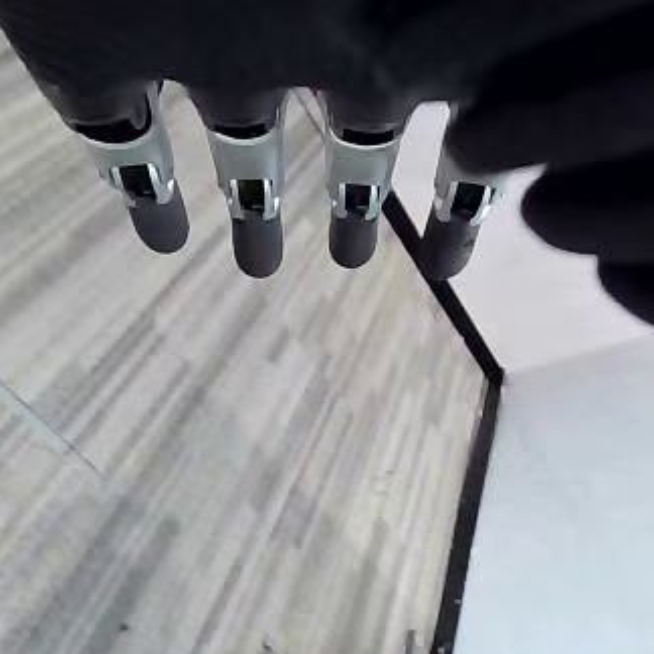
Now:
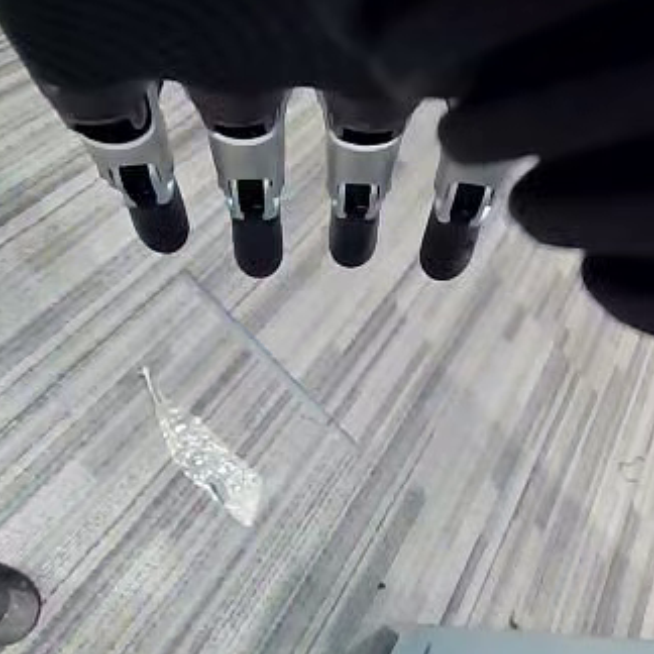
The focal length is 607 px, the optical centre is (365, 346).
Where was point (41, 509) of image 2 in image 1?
out of view
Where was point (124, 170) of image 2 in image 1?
on the gripper
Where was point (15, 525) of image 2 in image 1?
out of view
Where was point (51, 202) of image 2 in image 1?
out of view
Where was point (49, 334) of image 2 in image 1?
out of view
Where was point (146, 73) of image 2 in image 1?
on the gripper
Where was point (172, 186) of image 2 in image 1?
on the gripper
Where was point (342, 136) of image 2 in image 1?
on the gripper
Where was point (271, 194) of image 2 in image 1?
on the gripper
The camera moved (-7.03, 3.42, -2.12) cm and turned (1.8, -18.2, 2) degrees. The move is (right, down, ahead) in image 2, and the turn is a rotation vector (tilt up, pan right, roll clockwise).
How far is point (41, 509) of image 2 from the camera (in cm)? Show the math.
Match in image 1: out of view, so can't triangulate
Depth by eye ≈ 53.9 cm
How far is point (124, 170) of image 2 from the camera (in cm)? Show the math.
Match in image 1: it moves with the camera, so can't triangulate
Depth by eye ≈ 14.2 cm
